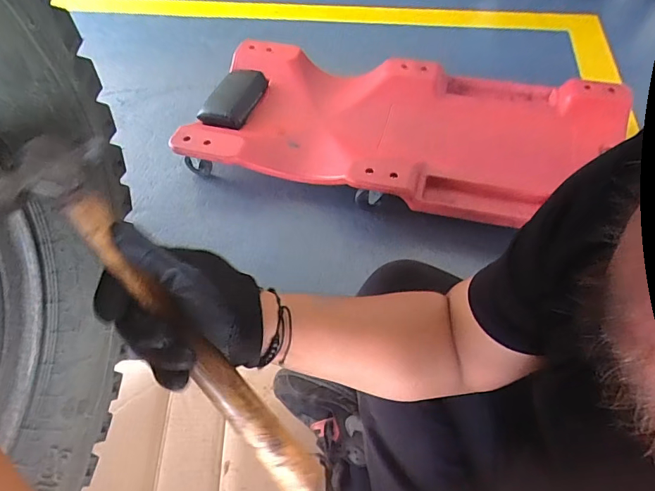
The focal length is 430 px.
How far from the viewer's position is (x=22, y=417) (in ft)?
1.26

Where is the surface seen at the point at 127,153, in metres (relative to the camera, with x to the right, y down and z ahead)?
(-0.521, -0.240, 1.121)

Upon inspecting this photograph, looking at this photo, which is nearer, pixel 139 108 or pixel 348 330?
pixel 348 330

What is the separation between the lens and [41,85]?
1.144 feet

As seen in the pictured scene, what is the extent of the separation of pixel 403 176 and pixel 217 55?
935 mm

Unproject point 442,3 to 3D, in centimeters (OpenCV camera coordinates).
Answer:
(42.8, -90.2, 159.7)

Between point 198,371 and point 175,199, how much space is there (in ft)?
2.54

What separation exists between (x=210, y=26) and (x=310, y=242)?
973mm

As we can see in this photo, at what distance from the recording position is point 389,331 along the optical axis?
1.320 feet

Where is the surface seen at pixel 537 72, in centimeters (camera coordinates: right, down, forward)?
(68.8, -56.8, 140.5)

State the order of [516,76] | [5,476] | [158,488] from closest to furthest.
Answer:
1. [5,476]
2. [158,488]
3. [516,76]

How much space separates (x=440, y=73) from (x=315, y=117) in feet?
1.11

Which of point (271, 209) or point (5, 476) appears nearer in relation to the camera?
point (5, 476)

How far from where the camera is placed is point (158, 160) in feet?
3.62

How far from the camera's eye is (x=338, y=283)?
0.89m

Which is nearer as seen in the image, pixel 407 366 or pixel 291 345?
pixel 291 345

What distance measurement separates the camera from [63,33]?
387 mm

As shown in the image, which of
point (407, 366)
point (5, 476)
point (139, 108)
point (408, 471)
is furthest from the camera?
point (139, 108)

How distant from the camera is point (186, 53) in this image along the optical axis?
1468 millimetres

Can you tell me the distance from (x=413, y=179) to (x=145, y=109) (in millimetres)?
793

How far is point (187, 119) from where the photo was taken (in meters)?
1.21

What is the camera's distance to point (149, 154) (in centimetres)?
111.7

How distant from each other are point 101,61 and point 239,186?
0.76 meters
